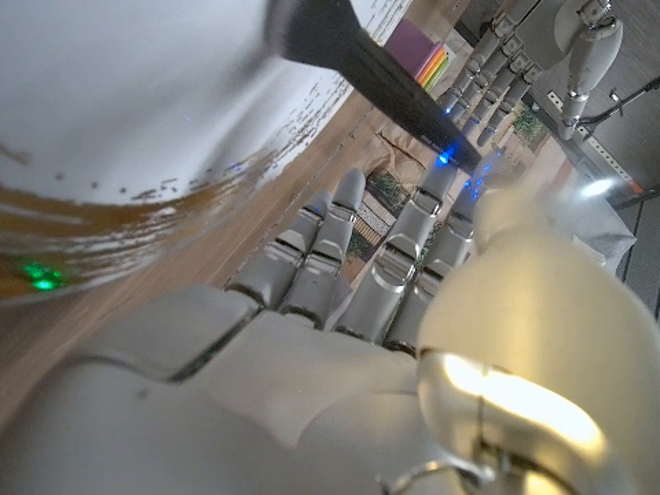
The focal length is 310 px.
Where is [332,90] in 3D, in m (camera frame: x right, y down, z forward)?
(0.003, -0.090, 0.196)

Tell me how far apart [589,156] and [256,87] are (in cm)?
248.4

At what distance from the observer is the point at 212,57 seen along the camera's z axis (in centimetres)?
9.6

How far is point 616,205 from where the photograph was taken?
192.6cm

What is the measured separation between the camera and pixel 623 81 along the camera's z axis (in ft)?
4.889

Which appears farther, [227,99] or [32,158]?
[227,99]

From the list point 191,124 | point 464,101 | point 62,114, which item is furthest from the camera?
point 464,101

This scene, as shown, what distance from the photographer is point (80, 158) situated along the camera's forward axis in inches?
3.22

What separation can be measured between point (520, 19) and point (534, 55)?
1.53 inches

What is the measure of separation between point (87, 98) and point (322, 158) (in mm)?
313

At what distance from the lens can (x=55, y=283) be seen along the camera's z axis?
85mm

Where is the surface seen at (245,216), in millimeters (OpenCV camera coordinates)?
(-63, -22, 253)

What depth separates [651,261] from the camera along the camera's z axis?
150.5cm

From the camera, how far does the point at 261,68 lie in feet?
0.395

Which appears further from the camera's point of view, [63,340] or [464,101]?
[464,101]

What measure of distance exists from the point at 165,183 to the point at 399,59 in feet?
0.744

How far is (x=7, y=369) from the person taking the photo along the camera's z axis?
0.124 metres
